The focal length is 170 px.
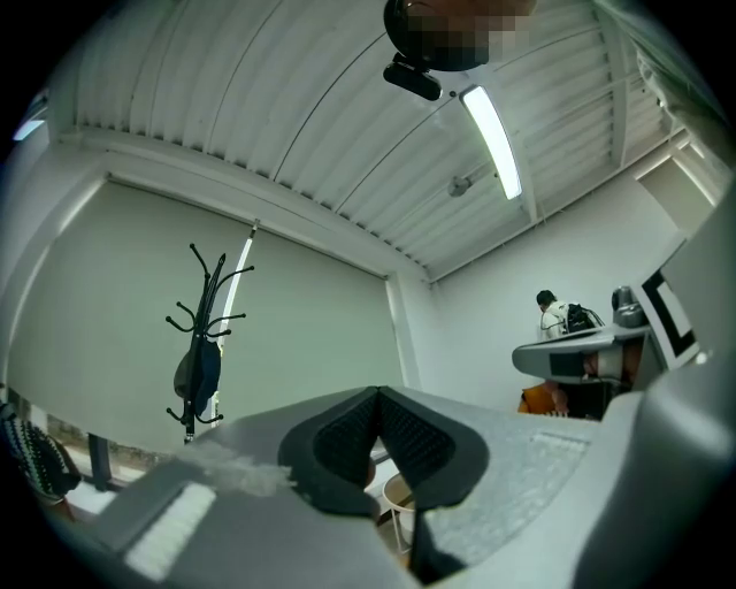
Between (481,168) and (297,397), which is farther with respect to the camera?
(481,168)

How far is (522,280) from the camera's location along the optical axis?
1.965 metres

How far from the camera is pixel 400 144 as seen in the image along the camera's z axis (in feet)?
3.984

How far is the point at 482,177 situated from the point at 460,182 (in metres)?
0.582

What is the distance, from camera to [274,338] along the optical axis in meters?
1.135

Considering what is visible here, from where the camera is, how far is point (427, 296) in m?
2.723

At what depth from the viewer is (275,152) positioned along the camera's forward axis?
44.19 inches

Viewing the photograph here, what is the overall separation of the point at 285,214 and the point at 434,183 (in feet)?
5.044

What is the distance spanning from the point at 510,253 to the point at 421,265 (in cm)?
141.7

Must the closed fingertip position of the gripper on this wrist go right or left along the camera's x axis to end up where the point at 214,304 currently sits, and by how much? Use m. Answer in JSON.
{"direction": "left", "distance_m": 1.076}

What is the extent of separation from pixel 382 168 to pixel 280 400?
2.080 m

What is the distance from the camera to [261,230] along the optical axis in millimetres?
1416

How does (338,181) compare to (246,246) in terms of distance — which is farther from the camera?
(338,181)

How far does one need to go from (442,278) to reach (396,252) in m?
1.070

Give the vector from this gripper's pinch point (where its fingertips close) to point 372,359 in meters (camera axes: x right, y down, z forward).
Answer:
(-0.012, 0.562, 1.548)

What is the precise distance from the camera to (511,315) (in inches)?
78.06

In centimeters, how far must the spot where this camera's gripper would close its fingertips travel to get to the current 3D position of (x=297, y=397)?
125.8

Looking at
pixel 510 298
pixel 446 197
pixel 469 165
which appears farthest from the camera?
pixel 510 298

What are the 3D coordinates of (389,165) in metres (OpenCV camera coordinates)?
(0.157, -1.241, 1.385)

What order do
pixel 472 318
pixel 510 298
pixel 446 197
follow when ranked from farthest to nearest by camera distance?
pixel 472 318 > pixel 510 298 > pixel 446 197

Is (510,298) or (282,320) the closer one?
(282,320)

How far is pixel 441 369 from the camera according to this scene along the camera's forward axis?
2.065m

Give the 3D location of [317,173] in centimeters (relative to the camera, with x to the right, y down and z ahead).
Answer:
(-50.9, -116.6, 137.7)

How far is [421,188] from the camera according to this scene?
5.321 feet

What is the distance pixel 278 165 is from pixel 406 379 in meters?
2.508

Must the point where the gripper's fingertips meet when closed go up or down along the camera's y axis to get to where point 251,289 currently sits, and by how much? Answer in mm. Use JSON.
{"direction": "up", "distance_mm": 116}

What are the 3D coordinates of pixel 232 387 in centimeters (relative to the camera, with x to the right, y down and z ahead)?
(-84.7, 54.5, 81.3)
